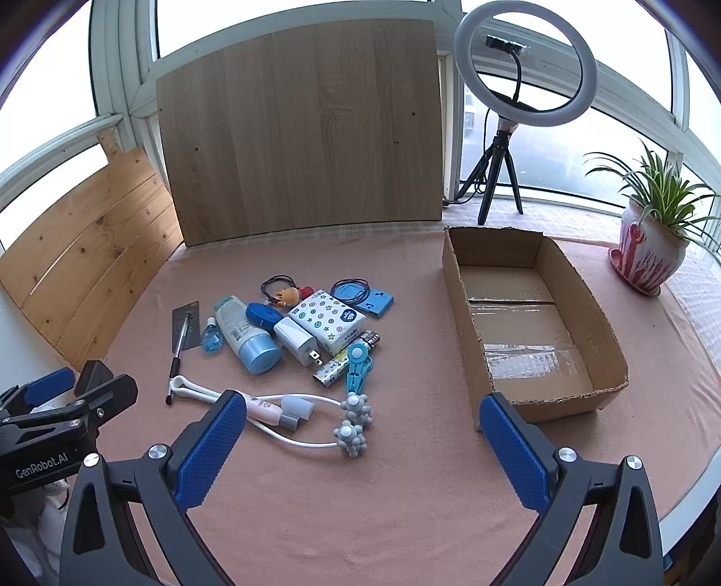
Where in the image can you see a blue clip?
(357, 367)

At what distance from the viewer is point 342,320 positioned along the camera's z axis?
11.70 inches

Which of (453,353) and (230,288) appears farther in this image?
(230,288)

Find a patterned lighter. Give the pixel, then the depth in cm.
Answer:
(333, 368), 27.3 cm

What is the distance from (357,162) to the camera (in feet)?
1.44

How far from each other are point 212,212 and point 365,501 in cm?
55.5

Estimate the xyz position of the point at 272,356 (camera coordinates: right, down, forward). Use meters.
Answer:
(-0.095, 0.047, 0.284)

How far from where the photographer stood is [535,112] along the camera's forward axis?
319 millimetres

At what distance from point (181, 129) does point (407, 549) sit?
2.317 feet

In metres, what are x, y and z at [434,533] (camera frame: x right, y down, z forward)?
(0.059, 0.177, 0.165)

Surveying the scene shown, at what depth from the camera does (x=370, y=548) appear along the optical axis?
161 mm

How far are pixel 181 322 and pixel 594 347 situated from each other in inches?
21.53

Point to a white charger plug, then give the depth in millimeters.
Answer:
(298, 339), 275 millimeters

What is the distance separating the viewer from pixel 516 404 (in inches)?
6.91

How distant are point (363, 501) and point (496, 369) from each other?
0.603 ft

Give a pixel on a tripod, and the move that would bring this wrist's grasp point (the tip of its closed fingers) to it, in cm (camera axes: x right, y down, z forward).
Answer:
(496,156), offset (25.4, -33.1, 29.1)

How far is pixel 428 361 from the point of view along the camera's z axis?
11.22 inches

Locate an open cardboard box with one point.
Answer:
(606, 336)

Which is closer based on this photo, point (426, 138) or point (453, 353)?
point (453, 353)

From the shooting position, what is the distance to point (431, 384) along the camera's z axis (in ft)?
0.87

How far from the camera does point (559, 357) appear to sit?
25.7cm

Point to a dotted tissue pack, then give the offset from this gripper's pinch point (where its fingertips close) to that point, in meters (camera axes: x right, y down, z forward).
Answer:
(327,318), offset (-0.038, -0.030, 0.170)

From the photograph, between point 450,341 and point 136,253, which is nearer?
point 450,341
